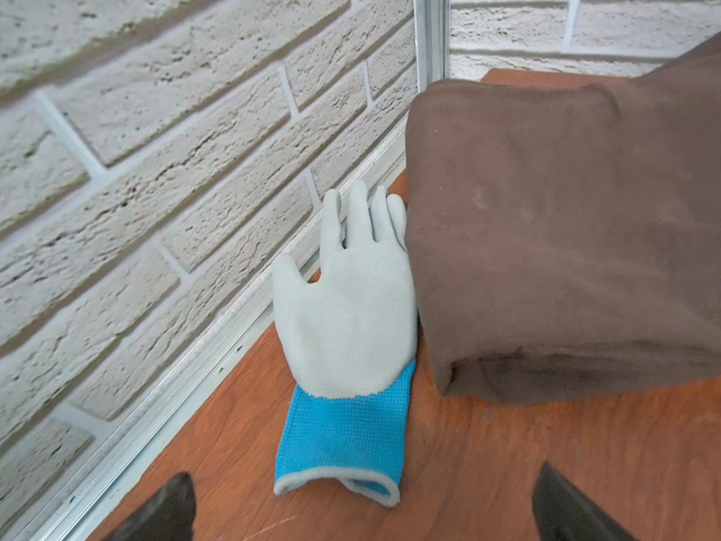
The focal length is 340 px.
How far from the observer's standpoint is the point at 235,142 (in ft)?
0.911

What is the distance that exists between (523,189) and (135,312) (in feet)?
1.004

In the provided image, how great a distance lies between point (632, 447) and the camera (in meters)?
0.158

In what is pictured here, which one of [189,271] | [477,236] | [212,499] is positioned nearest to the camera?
[212,499]

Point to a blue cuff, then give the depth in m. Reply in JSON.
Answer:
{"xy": [343, 437], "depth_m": 0.179}

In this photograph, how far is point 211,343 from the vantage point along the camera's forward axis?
0.288 m

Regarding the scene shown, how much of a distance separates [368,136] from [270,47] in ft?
0.532

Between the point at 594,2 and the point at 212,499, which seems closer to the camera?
the point at 212,499

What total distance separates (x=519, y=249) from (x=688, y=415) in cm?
11.7

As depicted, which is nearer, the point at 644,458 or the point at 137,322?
the point at 644,458

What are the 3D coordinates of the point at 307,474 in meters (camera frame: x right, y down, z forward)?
(-0.026, 0.095, 0.169)

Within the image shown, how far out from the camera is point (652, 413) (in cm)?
16.5

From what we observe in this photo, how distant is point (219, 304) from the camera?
0.311 m

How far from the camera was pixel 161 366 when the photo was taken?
0.280 m

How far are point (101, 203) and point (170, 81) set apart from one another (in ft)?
0.275

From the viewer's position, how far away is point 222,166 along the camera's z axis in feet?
0.899

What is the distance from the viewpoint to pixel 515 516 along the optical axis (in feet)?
0.493

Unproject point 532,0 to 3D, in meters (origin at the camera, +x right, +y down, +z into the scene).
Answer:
(0.187, -0.273, 0.381)
